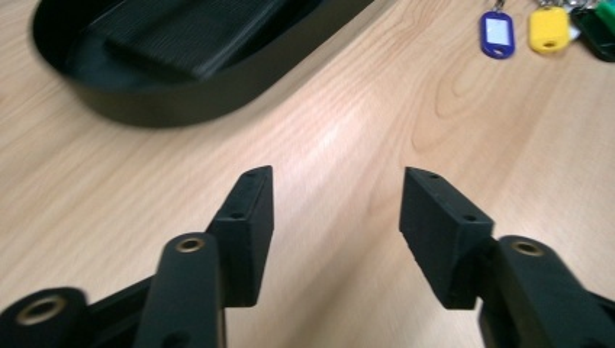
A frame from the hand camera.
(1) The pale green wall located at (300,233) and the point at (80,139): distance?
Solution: I can't answer that: there isn't a pale green wall in the photo.
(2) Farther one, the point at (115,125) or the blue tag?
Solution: The blue tag.
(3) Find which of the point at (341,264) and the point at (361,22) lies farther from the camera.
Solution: The point at (361,22).
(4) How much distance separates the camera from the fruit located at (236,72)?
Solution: I don't see the fruit anywhere in the frame.
